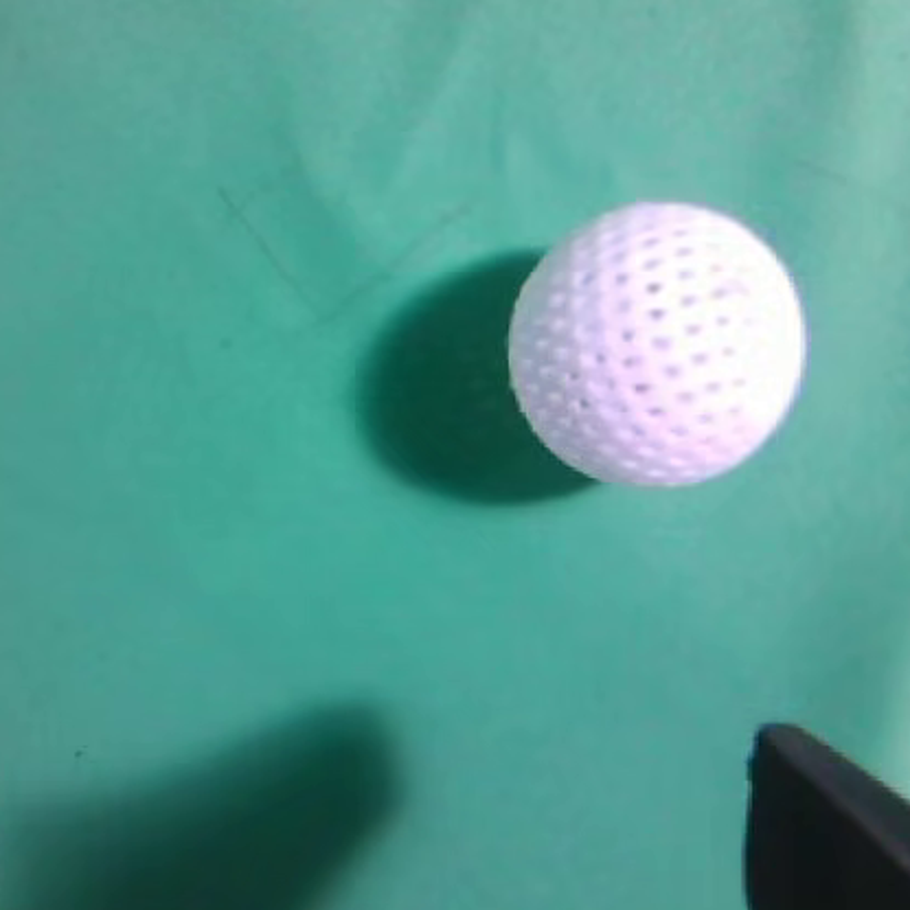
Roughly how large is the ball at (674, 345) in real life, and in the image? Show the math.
Actual size ≈ 3.8 cm
Edge pixels: (509, 345), (805, 345)
Apparent size = 805 − 509 = 296 px
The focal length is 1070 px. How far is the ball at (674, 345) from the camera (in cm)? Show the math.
Depth = focal length × actual size ÷ apparent size = 1070 × 3.8 ÷ 296 = 13.7 cm
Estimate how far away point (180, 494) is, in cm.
19.2
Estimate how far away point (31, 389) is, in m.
0.194
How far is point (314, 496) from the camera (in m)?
0.188
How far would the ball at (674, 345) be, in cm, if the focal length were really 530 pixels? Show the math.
Depth = focal length × actual size ÷ apparent size = 530 × 3.8 ÷ 296 = 6.8 cm
